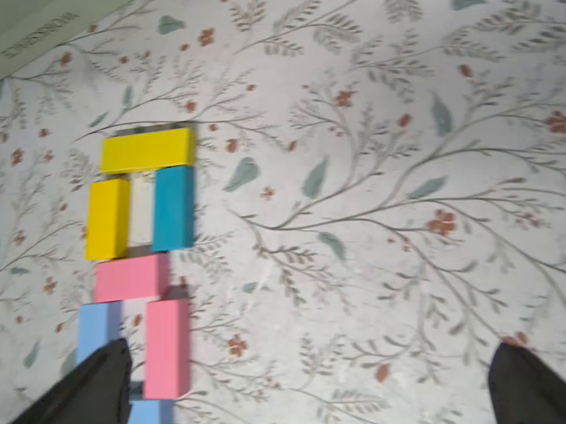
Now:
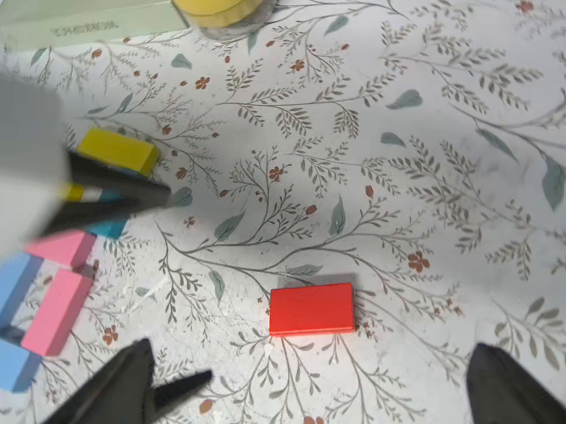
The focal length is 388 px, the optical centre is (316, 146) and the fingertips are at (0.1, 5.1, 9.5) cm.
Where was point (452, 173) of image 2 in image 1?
[558, 7]
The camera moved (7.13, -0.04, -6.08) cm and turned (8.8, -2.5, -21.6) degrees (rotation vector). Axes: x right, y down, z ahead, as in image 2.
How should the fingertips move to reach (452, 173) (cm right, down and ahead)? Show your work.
Same point in image 1: (558, 7)
Lens distortion: small
Corrected for the turn = (558, 7) rotated by (-8.8, 2.5, 21.6) degrees = (599, 167)
Parallax in x = 599 − 452 = 147 px
Pixels from centre = 599 − 316 = 283 px
Depth = (focal length × move right − pixels from centre × move ahead) / parallax = (388 × 7.13 − 283 × (-6.08)) / 147 = (2766.44 − (-1720.64)) / 147 = 4487.08 / 147 = 30.5 cm
Right of the camera = (x − centre x) × depth / focal length = (452 − 316) × 30.5 / 388 = 10.7 cm
Down from the camera = (y − centre y) × depth / focal length = (173 − 146) × 30.5 / 388 = 2.1 cm
Offset = (right, down, depth) − fingertips = (10.7, 2.1, 30.5) − (0.1, 5.1, 9.5) = (10.6, -3.0, 21.0) cm
Between the fingers? no
